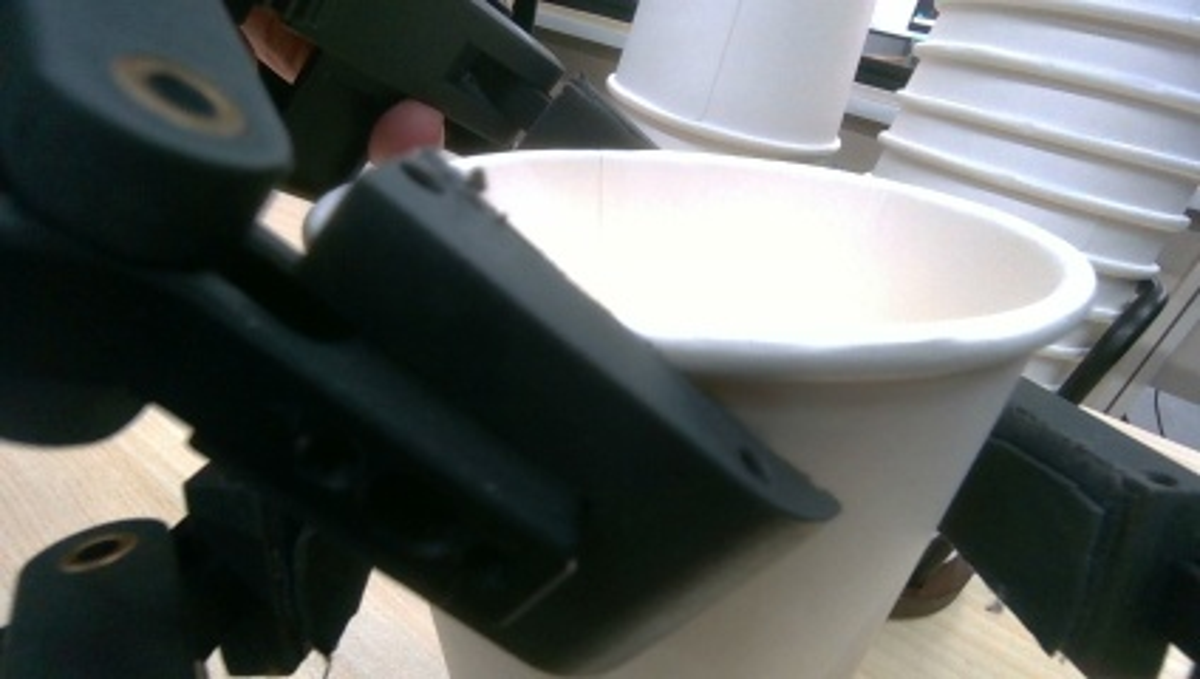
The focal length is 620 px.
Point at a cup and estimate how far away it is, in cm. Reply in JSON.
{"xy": [731, 80], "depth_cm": 18.8}
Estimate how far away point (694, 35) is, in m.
0.186
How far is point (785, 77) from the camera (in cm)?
18.8
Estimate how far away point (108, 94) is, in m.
0.025
